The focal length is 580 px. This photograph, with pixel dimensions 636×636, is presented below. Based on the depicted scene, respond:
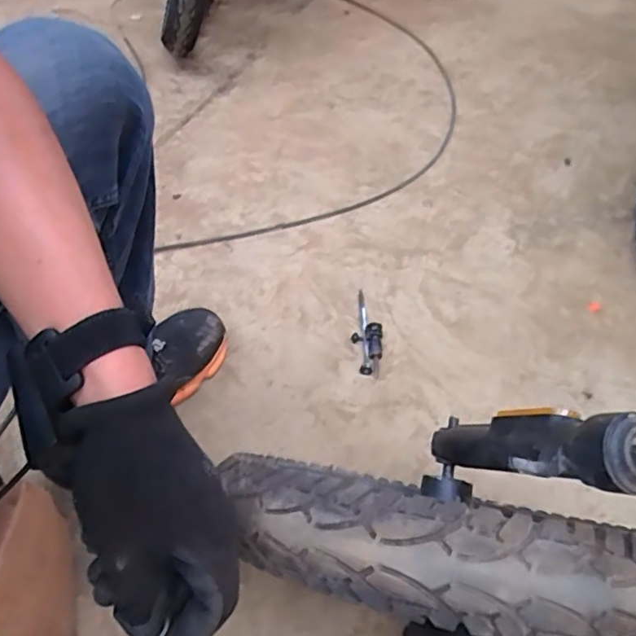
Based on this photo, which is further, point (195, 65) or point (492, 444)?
point (195, 65)

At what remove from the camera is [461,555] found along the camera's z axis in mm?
291

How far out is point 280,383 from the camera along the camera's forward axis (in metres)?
0.769

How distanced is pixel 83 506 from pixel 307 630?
400 millimetres

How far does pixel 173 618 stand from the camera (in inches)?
12.41

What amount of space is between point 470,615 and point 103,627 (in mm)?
446

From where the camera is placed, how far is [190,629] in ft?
0.992

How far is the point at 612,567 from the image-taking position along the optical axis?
0.295 meters

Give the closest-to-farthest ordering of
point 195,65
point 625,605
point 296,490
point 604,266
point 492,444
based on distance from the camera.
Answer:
point 625,605 < point 296,490 < point 492,444 < point 604,266 < point 195,65

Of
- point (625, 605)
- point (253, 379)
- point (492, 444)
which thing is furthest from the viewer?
point (253, 379)

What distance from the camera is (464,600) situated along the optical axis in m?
0.287

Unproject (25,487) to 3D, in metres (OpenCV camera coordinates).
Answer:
(-0.253, 0.147, 0.500)

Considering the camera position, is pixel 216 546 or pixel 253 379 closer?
pixel 216 546

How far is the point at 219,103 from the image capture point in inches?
44.64

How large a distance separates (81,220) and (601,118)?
115.5 centimetres

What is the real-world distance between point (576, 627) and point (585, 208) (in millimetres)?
813

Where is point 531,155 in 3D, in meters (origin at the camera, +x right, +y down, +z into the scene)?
(0.383, -0.291, 1.037)

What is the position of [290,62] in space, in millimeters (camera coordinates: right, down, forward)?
(-57, -527, 1188)

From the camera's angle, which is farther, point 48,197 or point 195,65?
point 195,65

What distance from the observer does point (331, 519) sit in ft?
1.044

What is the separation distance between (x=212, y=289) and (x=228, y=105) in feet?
1.474

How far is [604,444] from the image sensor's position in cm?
30.8

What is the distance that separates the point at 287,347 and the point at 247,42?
2.691ft
